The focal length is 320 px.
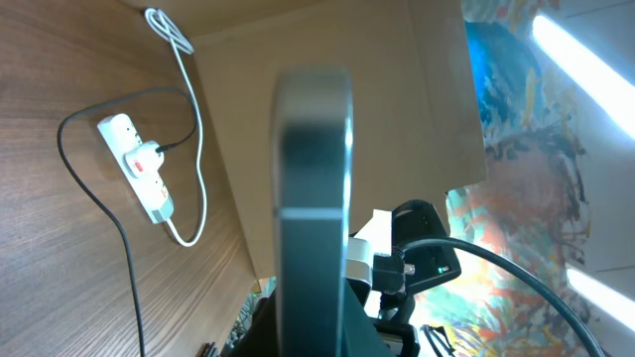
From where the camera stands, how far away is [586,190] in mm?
2346

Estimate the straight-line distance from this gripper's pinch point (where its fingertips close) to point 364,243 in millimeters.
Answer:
64

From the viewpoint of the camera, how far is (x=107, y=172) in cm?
51.0

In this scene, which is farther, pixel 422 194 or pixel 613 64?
pixel 613 64

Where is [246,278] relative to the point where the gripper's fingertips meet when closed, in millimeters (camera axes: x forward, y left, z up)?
(885, 217, -268)

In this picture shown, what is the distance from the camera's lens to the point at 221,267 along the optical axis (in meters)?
0.831

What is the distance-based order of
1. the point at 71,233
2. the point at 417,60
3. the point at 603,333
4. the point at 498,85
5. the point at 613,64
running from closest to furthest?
the point at 71,233 → the point at 417,60 → the point at 613,64 → the point at 498,85 → the point at 603,333

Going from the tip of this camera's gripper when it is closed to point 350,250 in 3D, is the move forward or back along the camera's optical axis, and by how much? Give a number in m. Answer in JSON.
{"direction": "forward", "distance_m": 0.056}

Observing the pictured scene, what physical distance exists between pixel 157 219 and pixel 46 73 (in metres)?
0.282

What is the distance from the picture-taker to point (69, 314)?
39.6cm

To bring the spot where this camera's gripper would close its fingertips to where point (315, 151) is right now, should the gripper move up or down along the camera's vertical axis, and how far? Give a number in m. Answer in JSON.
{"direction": "up", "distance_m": 0.038}

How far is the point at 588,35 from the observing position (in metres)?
1.959

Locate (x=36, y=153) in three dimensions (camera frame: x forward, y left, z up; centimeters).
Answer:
(39.8, 35.2, 3.3)

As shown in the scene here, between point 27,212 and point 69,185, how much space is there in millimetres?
71

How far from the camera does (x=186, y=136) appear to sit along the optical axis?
2.595 feet

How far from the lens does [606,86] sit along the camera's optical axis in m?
1.564

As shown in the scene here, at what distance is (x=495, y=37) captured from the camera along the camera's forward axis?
7.224ft

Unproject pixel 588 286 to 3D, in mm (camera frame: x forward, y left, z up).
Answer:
(2073, -1766, -697)

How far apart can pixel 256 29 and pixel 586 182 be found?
2.624 metres

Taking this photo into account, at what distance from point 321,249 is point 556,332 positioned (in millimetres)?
3375

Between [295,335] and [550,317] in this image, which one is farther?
[550,317]

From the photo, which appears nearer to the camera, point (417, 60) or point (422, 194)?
point (417, 60)

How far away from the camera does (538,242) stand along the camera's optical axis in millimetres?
2447

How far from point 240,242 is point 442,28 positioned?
85.4 cm

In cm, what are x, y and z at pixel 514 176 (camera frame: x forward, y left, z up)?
(237.4, -146.0, 2.5)

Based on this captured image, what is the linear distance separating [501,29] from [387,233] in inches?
102.05

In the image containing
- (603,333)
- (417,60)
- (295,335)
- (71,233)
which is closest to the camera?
(295,335)
